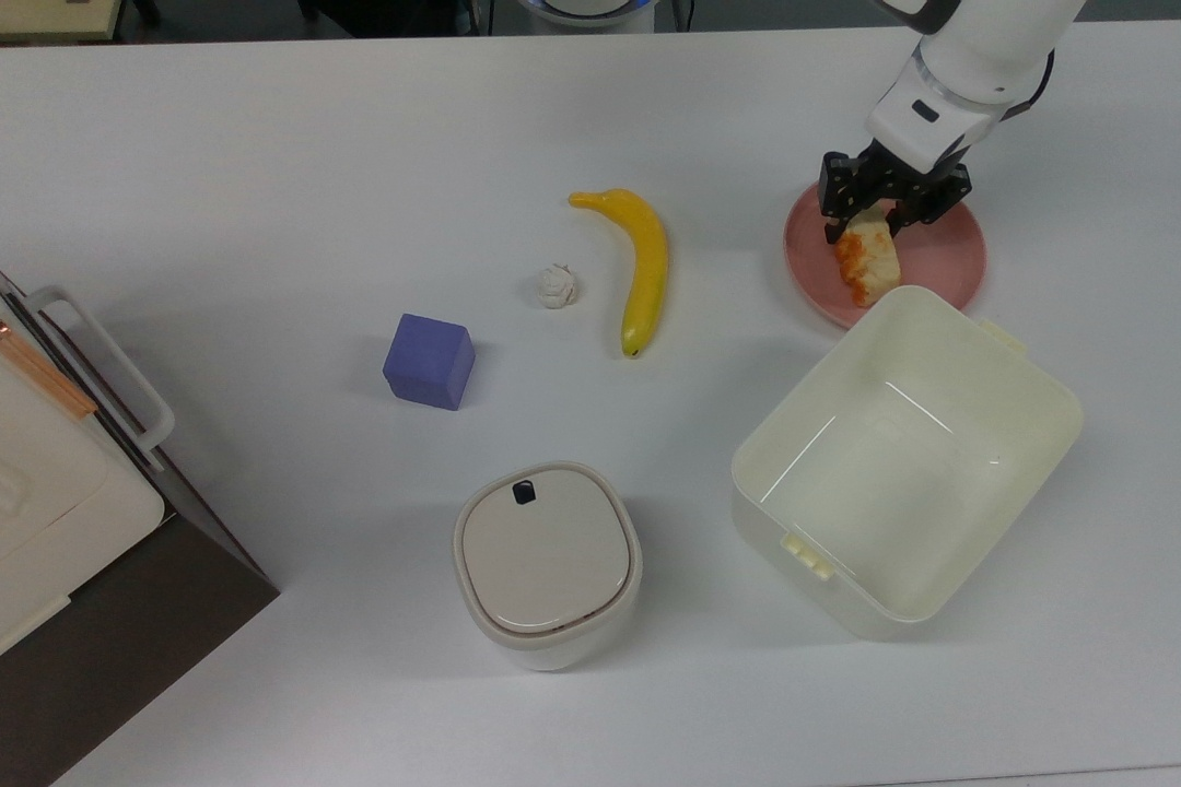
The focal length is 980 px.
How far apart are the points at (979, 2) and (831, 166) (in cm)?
20.0
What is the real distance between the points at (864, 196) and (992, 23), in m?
0.215
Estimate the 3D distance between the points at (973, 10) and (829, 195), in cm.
21.9
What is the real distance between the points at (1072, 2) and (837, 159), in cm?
23.5
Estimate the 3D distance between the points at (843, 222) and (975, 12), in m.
0.253
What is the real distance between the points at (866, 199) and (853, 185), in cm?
2.7
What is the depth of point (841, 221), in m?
0.917
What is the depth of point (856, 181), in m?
0.893
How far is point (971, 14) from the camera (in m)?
0.696
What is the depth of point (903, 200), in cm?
90.2
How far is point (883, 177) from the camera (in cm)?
86.1
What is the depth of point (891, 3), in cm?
72.3
